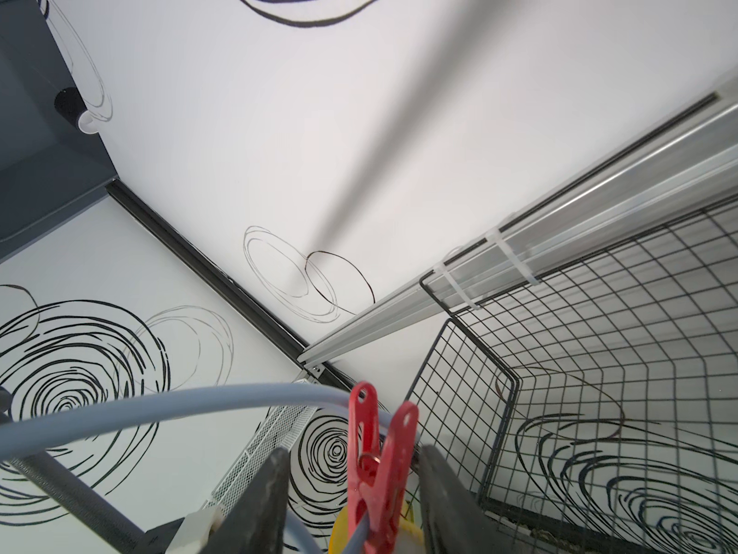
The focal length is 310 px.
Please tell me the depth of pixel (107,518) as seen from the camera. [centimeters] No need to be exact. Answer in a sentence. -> Seen from the camera, pixel (107,518) lies at a depth of 22 centimeters.
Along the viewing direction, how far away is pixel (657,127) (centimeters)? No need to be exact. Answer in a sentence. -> The camera sees pixel (657,127) at a depth of 13 centimeters.
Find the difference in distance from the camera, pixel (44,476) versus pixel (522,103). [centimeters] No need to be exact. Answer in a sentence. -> The range offset of pixel (44,476) beyond pixel (522,103) is 4 centimeters.
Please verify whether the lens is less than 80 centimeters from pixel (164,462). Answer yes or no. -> Yes.
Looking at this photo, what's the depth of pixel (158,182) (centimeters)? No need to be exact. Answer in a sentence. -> The camera sees pixel (158,182) at a depth of 51 centimeters.
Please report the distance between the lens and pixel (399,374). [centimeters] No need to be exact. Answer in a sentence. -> The depth at pixel (399,374) is 52 centimeters.
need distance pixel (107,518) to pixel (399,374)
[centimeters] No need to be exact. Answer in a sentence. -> The 3D distance between pixel (107,518) and pixel (399,374) comes to 39 centimeters.
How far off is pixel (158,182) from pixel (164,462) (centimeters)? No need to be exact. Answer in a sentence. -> Taking depth into account, pixel (164,462) and pixel (158,182) are 46 centimeters apart.
